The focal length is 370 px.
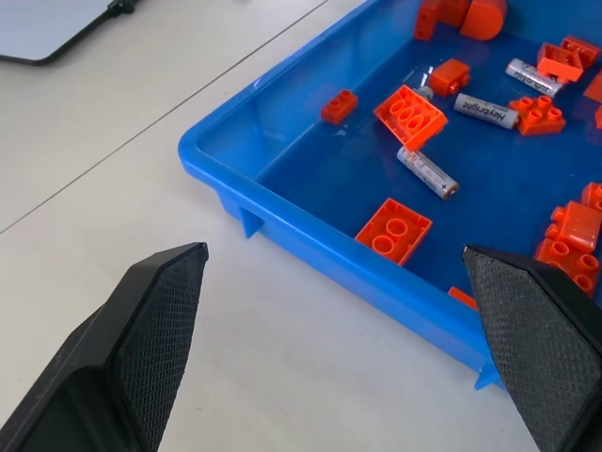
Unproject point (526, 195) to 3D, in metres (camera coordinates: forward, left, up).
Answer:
(0.237, -0.147, 0.023)

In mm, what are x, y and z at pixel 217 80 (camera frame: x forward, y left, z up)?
(318, 72, 131)

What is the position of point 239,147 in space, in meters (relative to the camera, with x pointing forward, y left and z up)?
(0.222, 0.037, 0.050)

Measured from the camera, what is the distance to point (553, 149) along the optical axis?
25.9 centimetres

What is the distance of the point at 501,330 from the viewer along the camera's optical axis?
0.083 m

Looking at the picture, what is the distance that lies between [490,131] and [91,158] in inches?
11.52

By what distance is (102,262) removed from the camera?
21.7cm

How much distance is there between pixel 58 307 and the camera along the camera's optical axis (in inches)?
7.94

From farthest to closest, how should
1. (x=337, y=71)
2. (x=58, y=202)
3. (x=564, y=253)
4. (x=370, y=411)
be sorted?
(x=337, y=71), (x=58, y=202), (x=564, y=253), (x=370, y=411)

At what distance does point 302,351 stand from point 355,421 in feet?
0.133

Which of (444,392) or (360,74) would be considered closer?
(444,392)

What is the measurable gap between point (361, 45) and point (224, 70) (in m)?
0.123

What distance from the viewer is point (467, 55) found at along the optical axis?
325 mm

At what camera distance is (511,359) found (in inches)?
3.13

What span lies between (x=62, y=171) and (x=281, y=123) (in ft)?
0.519

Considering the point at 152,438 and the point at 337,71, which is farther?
the point at 337,71

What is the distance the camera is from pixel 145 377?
0.215 ft

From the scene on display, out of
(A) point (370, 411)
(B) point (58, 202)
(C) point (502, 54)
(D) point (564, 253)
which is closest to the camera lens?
(A) point (370, 411)

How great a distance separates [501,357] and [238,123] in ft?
0.584

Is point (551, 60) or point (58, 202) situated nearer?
point (58, 202)

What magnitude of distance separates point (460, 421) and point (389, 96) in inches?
9.22

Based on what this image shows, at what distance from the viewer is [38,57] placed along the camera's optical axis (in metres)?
0.320

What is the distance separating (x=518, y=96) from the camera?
29.1 cm
